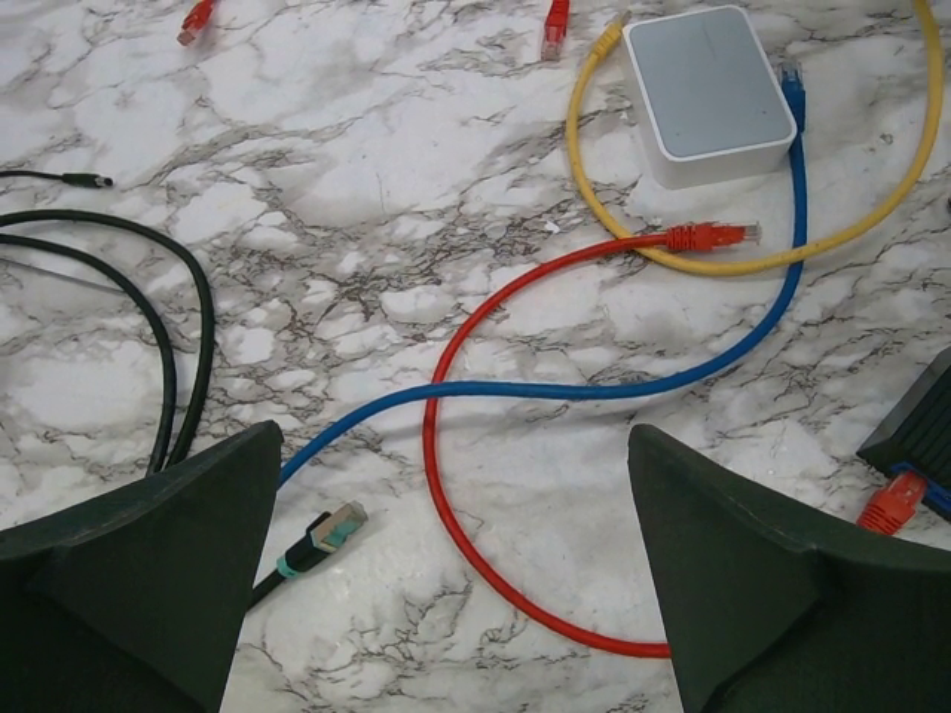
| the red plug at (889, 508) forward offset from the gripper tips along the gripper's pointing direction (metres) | 0.02 |
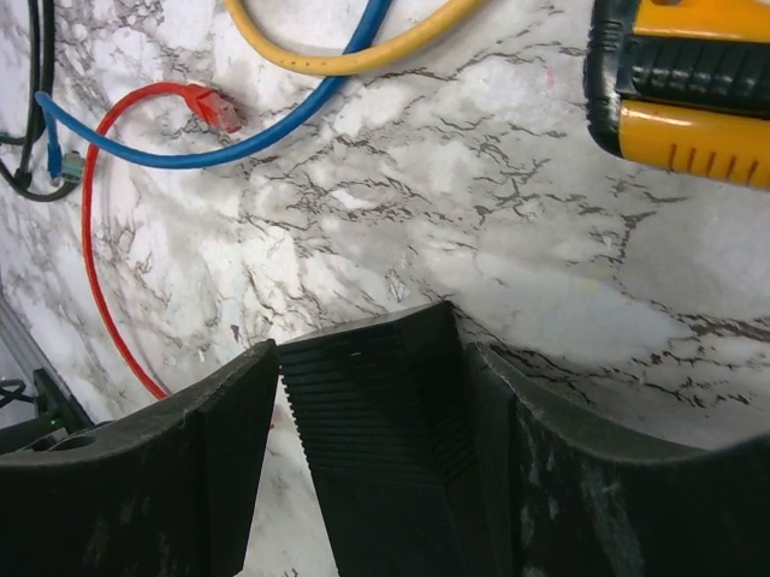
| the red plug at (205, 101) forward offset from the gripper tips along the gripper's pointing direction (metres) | 0.11 |
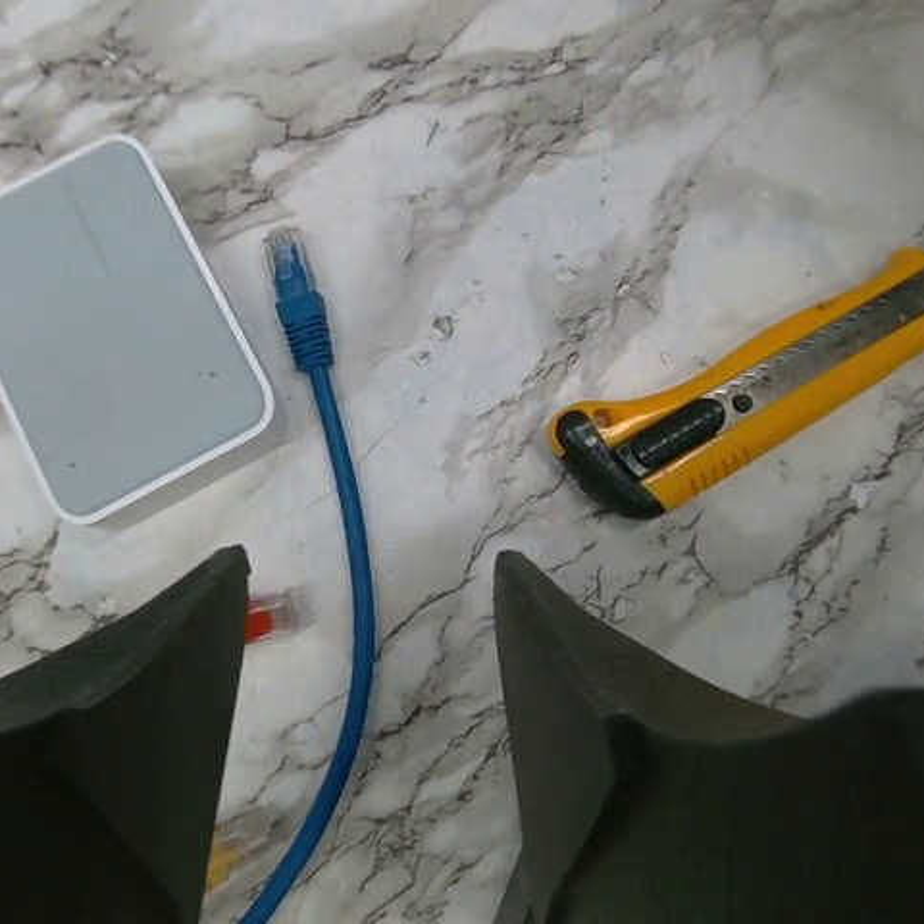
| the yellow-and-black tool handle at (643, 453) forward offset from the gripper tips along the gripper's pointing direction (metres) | 0.06 |
